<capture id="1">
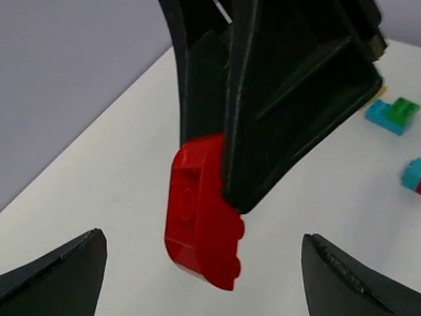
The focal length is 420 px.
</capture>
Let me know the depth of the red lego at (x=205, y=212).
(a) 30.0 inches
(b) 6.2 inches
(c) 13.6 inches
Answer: b
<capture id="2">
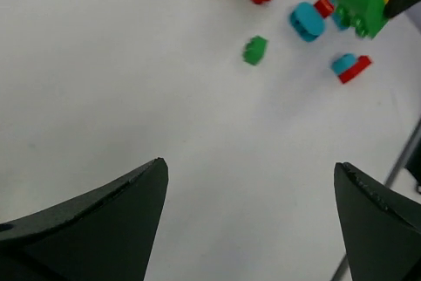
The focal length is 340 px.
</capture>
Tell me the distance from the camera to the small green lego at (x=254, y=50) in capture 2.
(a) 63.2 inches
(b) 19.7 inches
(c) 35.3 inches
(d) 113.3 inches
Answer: b
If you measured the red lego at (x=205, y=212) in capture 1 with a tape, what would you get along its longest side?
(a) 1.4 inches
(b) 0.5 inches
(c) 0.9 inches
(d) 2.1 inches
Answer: d
